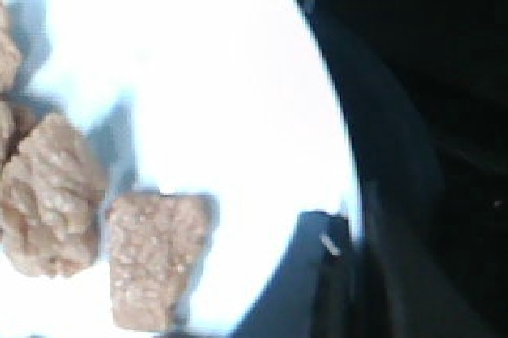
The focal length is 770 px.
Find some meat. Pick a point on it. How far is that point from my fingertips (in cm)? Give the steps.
Where the fingertips would meet: pixel (359, 268), depth ≈ 11.7 cm
Meat: pixel (158, 230), depth ≈ 15.1 cm
Forward = object depth - fingertip depth = 15.1 - 11.7 = 3.4 cm
Right of the fingertips ≈ -3.8 cm
Down from the fingertips ≈ 0.2 cm
Distance = sqrt(forward^2 + right^2 + down^2) = sqrt(3.4^2 + (-3.8)^2 + 0.2^2) = 5.1 cm
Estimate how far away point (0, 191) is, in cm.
15.4
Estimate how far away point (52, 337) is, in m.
0.158
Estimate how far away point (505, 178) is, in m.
0.180
